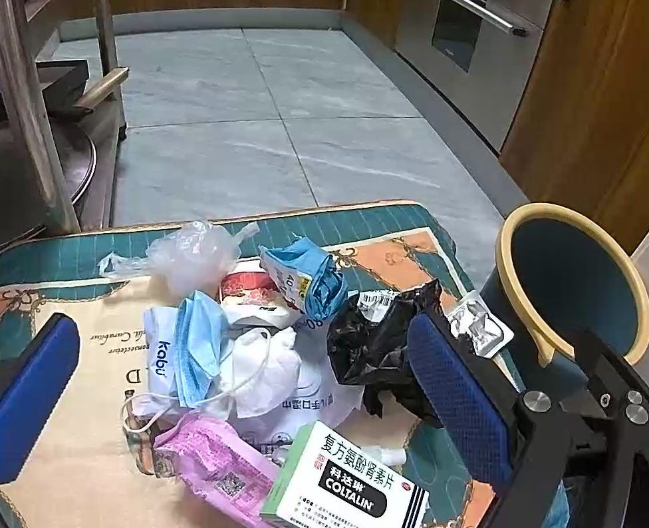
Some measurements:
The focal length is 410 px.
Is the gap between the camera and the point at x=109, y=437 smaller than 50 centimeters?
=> yes
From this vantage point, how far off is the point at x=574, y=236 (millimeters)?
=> 525 millimeters
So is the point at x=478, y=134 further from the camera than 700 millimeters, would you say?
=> yes
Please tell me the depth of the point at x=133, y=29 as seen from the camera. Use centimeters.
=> 129.2 centimeters
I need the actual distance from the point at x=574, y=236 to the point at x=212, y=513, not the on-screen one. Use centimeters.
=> 56.2 centimeters
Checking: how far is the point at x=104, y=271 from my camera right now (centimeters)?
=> 33.6 centimeters
